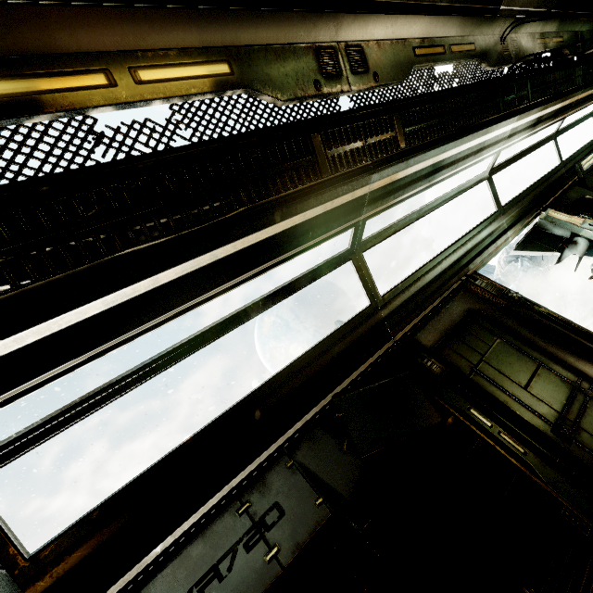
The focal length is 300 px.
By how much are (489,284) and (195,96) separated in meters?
4.37

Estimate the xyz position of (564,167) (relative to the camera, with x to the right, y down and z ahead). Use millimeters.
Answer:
(6453, -3109, 7133)

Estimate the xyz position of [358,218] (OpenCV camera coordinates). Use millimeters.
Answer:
(640, -814, 3082)

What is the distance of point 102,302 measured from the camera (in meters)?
1.70

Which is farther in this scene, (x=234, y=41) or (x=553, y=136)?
(x=553, y=136)

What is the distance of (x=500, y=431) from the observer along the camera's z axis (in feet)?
9.78

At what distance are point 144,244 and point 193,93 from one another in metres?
1.00

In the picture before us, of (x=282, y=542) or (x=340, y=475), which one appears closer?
(x=282, y=542)

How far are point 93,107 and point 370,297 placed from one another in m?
2.93

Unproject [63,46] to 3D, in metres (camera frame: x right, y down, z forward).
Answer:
(-1.16, -1.24, 1.48)

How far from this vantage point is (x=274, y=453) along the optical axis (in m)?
2.72

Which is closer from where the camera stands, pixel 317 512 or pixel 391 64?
pixel 317 512

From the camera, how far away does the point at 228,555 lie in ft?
7.30

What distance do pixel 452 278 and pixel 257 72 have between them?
369cm

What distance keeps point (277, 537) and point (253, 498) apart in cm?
33

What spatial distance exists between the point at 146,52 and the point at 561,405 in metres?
4.82

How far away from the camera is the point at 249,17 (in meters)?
1.95

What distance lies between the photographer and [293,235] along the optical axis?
2.52 m

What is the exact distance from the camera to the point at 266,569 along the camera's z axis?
2184 mm

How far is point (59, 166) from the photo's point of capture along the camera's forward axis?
156cm

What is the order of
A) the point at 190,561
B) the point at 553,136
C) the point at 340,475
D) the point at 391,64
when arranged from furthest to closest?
the point at 553,136, the point at 391,64, the point at 340,475, the point at 190,561

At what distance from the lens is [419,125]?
10.4ft

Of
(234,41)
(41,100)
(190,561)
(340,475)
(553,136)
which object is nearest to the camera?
(41,100)
